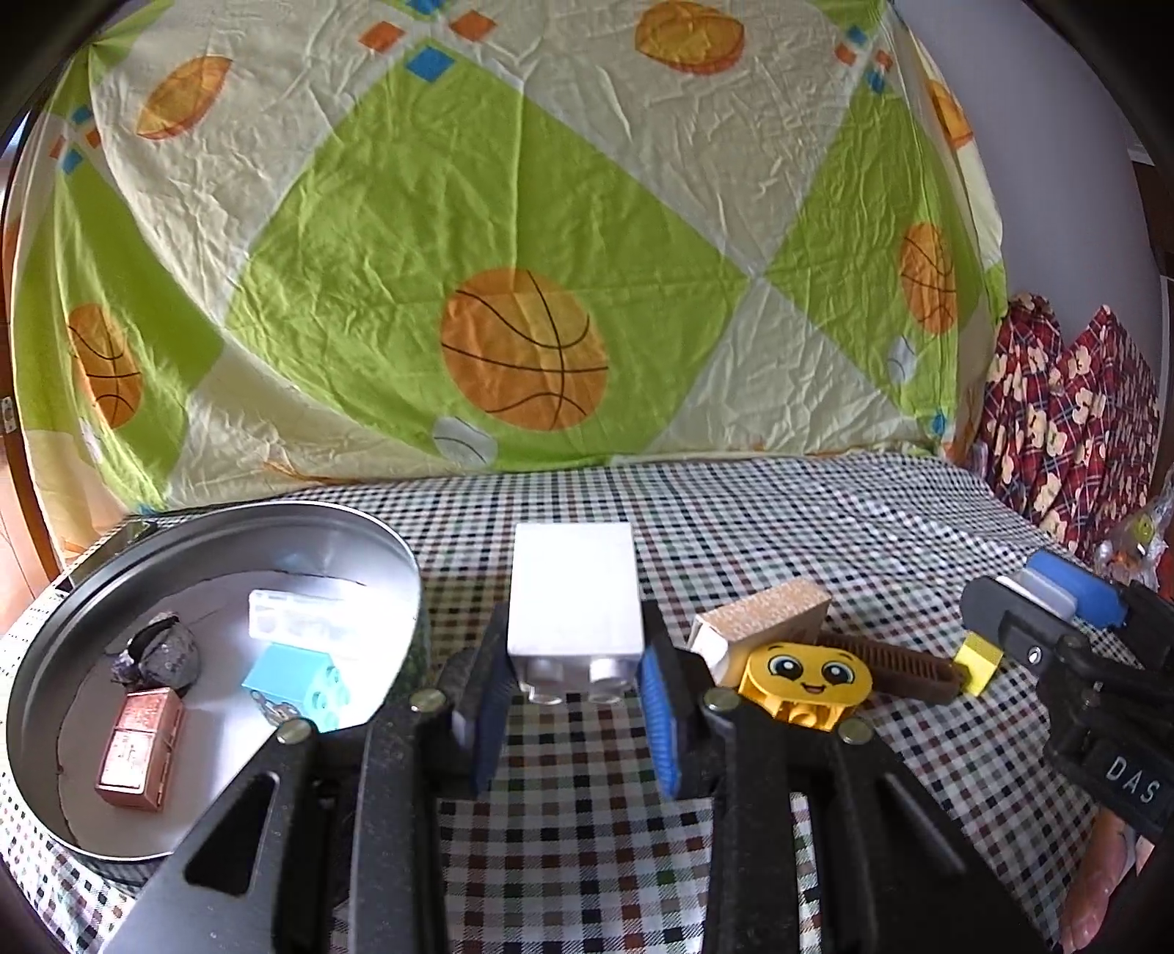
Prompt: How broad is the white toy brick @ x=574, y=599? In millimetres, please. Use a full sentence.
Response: Edge to edge, the white toy brick @ x=574, y=599 spans 32 mm.

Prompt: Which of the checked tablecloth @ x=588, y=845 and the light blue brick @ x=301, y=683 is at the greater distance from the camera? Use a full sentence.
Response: Of the checked tablecloth @ x=588, y=845 and the light blue brick @ x=301, y=683, the more distant from the viewpoint is the light blue brick.

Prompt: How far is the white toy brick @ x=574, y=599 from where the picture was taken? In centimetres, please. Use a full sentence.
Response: From the viewpoint of this photo, the white toy brick @ x=574, y=599 is 10.7 cm away.

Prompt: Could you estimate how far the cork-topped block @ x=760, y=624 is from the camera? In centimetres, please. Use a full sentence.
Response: The range from the camera to the cork-topped block @ x=760, y=624 is 18.9 cm.

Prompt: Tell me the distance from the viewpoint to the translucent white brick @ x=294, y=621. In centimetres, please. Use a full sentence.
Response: The camera sees the translucent white brick @ x=294, y=621 at a depth of 17.9 cm.

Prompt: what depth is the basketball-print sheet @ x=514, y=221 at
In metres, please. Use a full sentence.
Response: The depth of the basketball-print sheet @ x=514, y=221 is 0.337 m.

